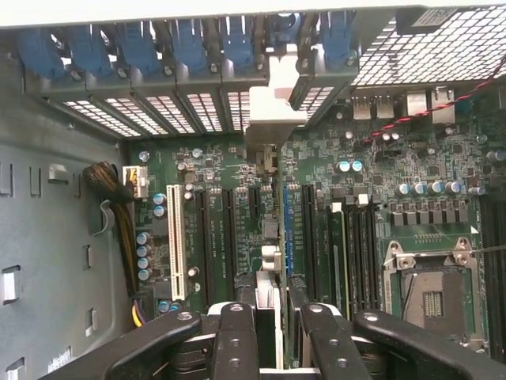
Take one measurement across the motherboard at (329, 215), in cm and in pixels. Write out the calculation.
True span ≈ 27.7 cm
Edge pixels: (135, 204), (482, 224)
Span in the image = √((482 - 135)² + (224 - 204)²) = 348 px
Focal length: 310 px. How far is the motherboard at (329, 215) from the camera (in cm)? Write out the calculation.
Depth = focal length × true span / span in the image = 310 × 27.7 / 348 = 24.7 cm
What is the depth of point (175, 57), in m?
0.127
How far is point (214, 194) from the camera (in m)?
0.245
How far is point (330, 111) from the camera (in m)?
0.237
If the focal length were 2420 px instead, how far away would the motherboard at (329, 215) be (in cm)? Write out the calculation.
Depth = focal length × true span / span in the image = 2420 × 27.7 / 348 = 192.6 cm
